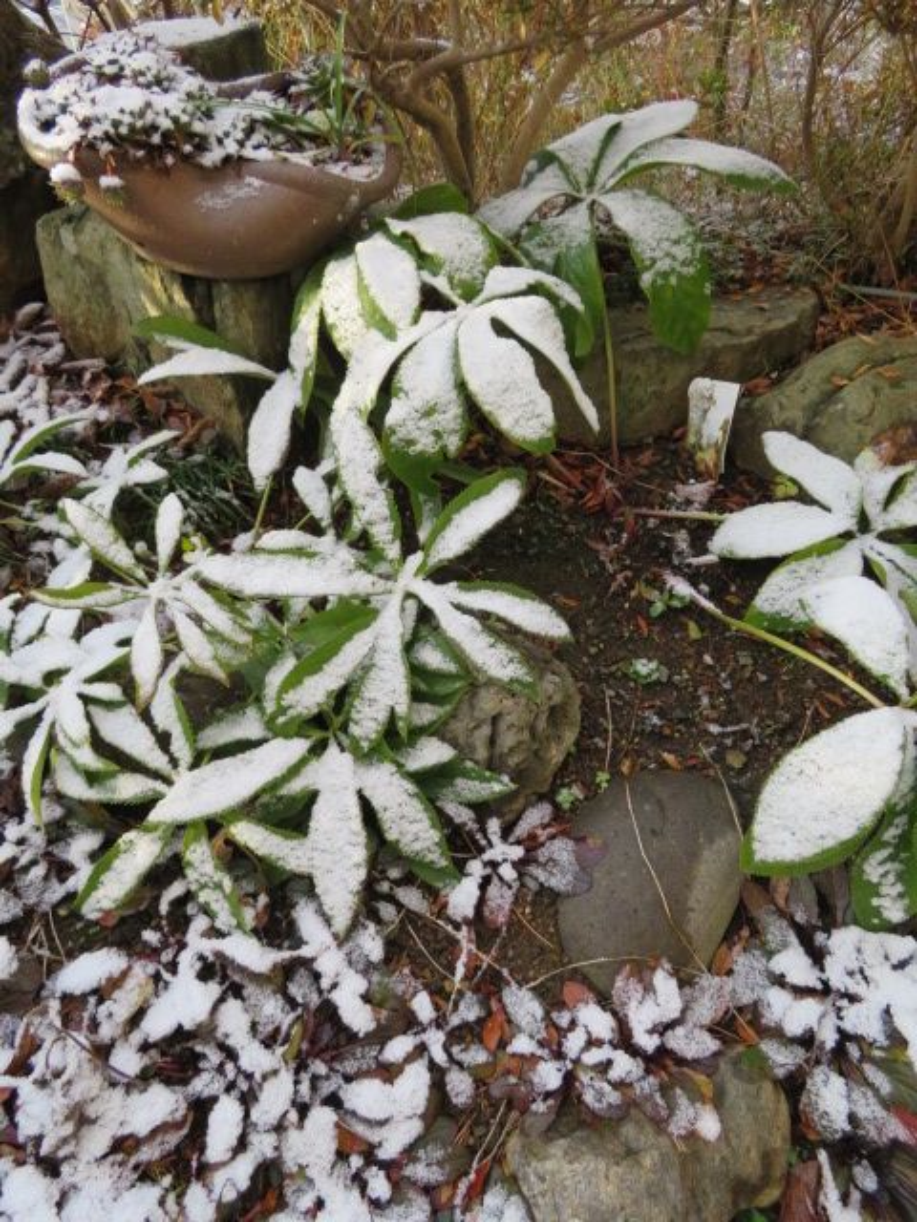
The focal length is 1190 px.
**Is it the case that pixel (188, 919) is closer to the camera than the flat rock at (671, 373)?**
yes

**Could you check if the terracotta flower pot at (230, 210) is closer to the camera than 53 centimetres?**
no

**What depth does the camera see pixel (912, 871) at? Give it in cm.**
about 90.9 centimetres

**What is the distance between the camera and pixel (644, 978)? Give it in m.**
about 0.998 metres

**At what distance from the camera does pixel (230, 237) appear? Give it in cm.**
about 112.5 centimetres

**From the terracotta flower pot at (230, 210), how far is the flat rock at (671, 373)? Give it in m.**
about 0.487 metres

